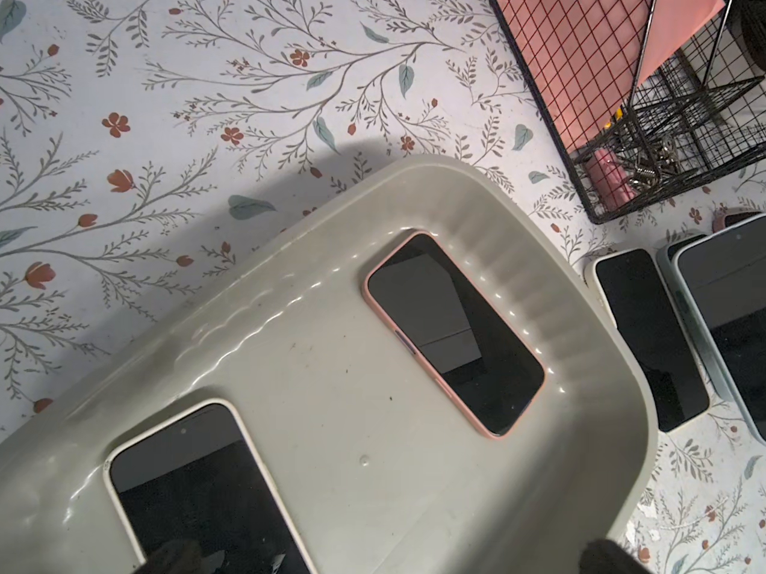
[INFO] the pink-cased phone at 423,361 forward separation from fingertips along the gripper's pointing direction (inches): 7.4
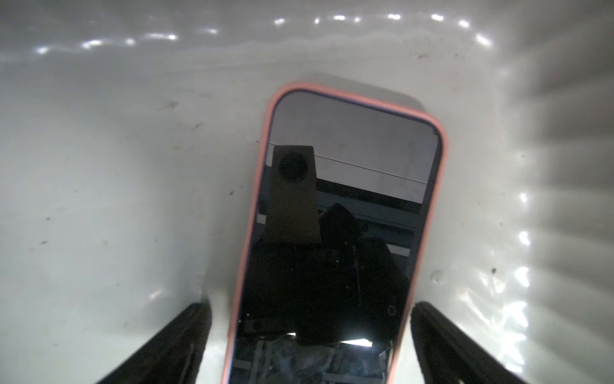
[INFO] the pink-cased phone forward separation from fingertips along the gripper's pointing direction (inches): 1.1
